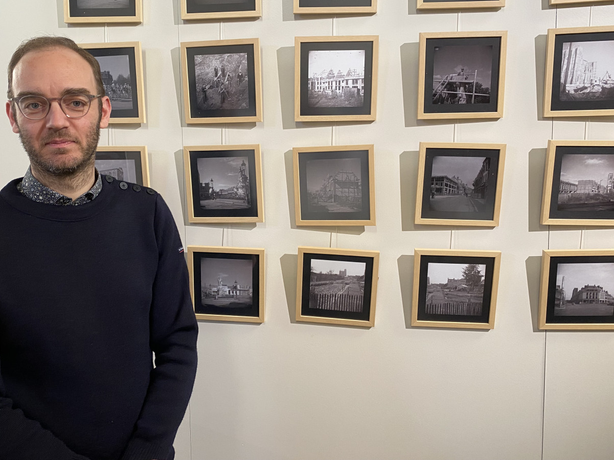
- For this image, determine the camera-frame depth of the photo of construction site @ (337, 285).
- 1.30 m.
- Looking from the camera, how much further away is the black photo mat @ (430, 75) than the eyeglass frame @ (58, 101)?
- 0.27 m.
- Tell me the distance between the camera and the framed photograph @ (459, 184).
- 1.24 m.
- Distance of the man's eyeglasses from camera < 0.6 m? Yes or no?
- No.
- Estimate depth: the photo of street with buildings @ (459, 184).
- 1.24 m.
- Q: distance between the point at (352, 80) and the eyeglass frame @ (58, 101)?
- 0.61 m.
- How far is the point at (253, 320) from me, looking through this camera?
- 1.34 m.
